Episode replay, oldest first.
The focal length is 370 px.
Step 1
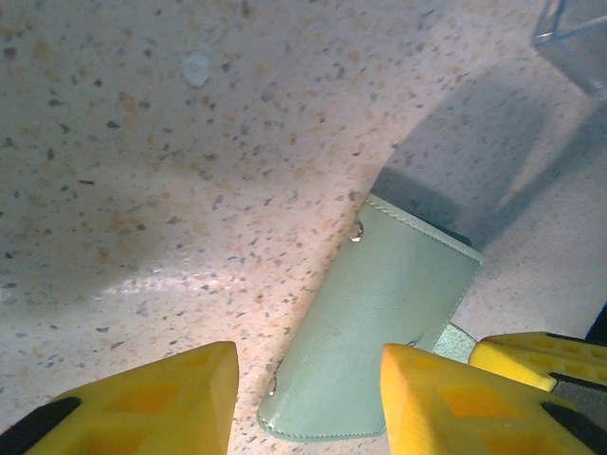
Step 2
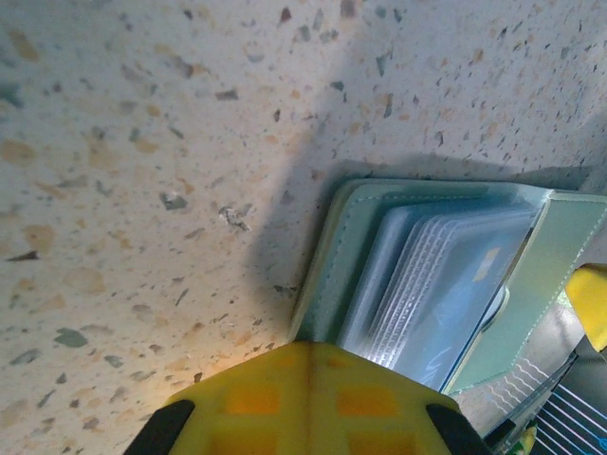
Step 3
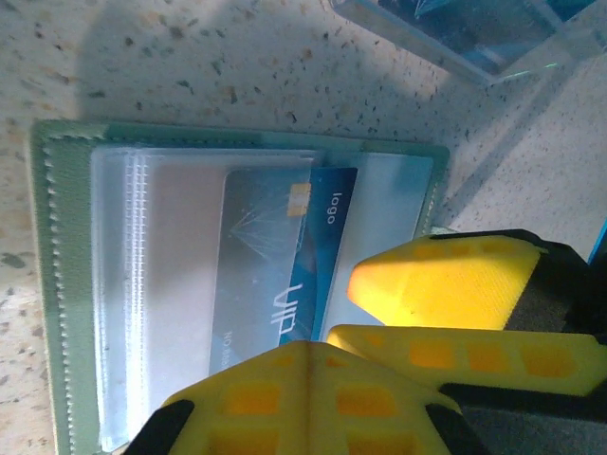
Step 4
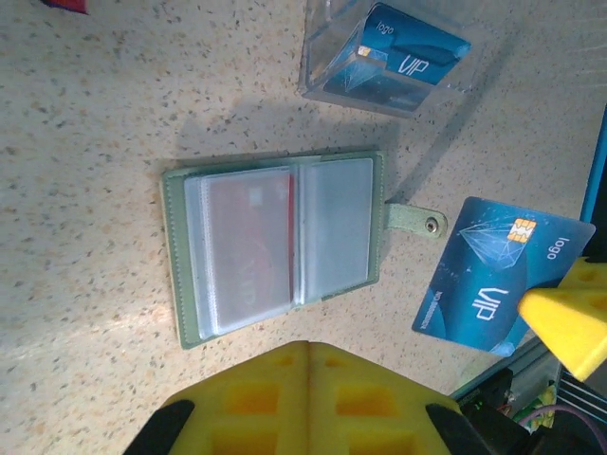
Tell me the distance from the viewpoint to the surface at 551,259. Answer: around 165mm
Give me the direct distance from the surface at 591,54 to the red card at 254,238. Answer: around 469mm
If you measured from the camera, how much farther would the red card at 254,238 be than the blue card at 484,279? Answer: around 40mm
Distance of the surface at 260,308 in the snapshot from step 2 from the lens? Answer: around 79mm
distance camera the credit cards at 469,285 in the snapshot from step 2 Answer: around 104mm
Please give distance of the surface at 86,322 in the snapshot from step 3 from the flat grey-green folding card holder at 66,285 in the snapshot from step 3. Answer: around 11mm
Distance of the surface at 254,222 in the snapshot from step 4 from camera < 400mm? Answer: yep
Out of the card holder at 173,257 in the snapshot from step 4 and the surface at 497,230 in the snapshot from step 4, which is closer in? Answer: the surface at 497,230 in the snapshot from step 4
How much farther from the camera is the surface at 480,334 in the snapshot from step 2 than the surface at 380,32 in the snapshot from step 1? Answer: 32mm
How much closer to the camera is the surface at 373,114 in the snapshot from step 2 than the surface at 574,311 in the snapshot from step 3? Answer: 49mm
